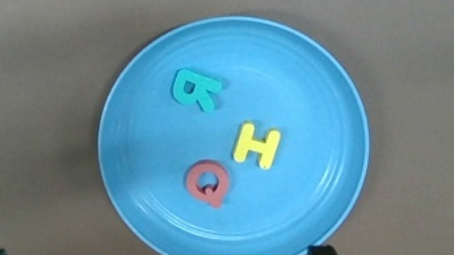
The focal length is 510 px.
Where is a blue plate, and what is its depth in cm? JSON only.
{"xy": [223, 199], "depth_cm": 39.4}
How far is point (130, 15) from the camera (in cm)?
37.9
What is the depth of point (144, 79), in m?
0.375
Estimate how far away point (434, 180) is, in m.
0.393
